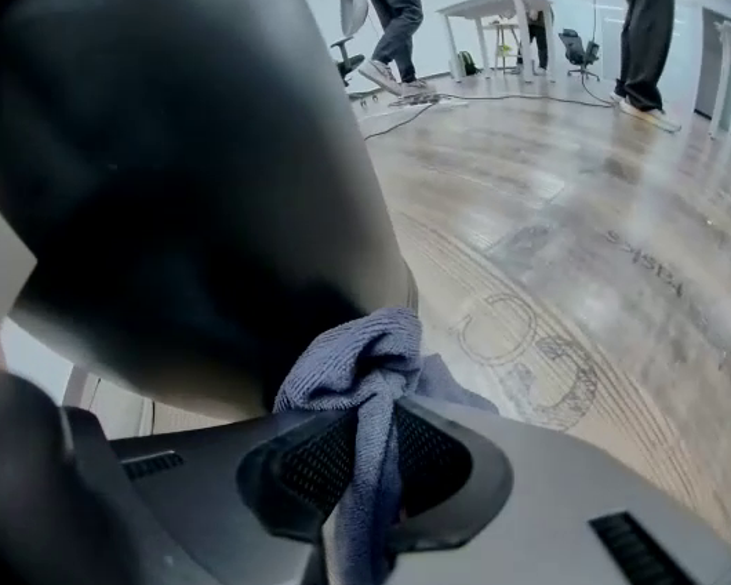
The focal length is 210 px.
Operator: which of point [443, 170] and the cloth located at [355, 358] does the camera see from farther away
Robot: Point [443, 170].
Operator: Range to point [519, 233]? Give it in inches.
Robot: 6.9 in.
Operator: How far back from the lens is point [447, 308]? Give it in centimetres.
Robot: 16.2 cm.
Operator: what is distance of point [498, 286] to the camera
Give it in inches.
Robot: 6.1 in.
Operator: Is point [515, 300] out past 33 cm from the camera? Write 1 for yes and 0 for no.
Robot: 0
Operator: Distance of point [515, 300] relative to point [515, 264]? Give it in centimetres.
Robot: 3.9 cm.
